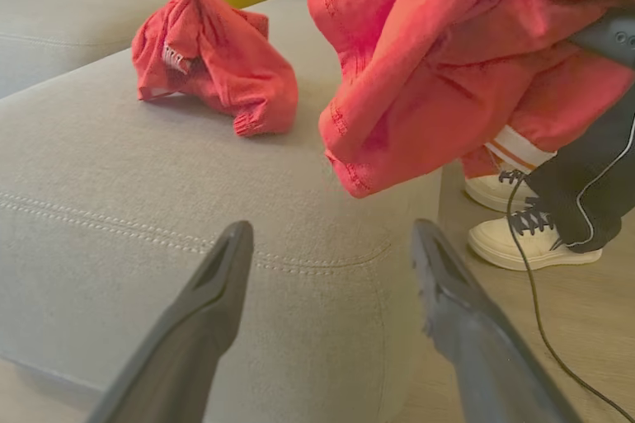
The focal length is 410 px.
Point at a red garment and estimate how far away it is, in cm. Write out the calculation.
Location: (204, 54)
Opposite edges: (138, 32), (297, 90)
Size in pixels = √((297 - 138)² + (90 - 32)²) = 169 px
True size ≈ 17.0 cm
Distance from the camera = focal length · true size / size in pixels = 410 · 17.0 / 169 = 41.2 cm
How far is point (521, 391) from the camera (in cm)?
6.2
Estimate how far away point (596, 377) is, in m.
0.629
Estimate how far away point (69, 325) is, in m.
0.376
